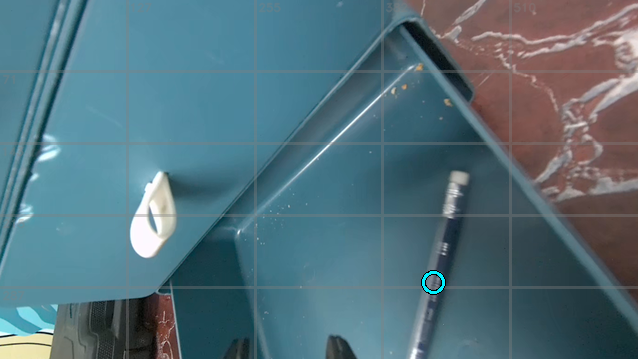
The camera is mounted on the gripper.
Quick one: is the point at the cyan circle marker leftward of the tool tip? Nope
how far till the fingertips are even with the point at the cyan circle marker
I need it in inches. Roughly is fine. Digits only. 2
